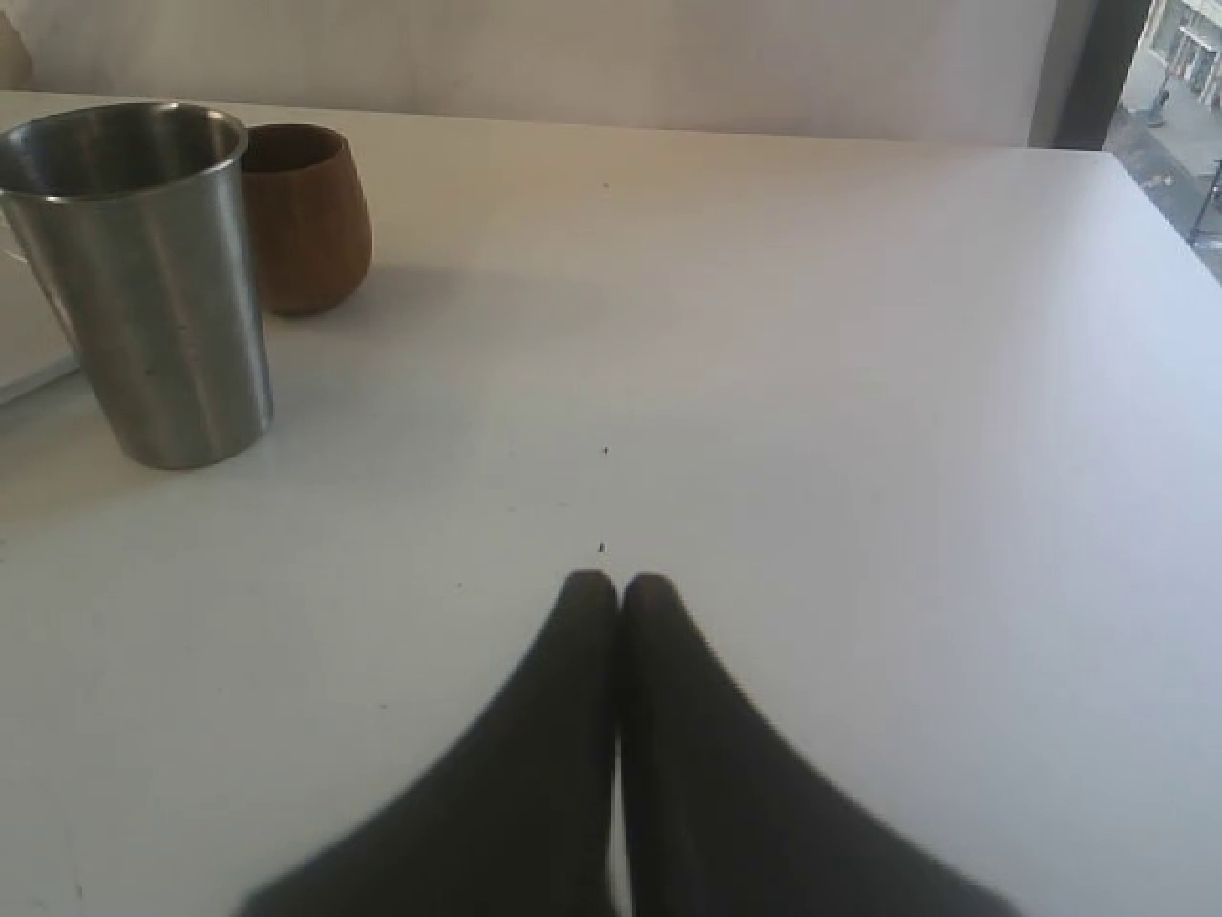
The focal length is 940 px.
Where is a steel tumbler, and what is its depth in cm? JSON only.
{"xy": [147, 287], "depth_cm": 31.3}
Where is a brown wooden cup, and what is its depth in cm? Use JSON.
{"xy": [308, 216], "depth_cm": 42.4}
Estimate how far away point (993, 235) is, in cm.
55.8
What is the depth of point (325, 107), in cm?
72.0
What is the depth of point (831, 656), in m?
0.299
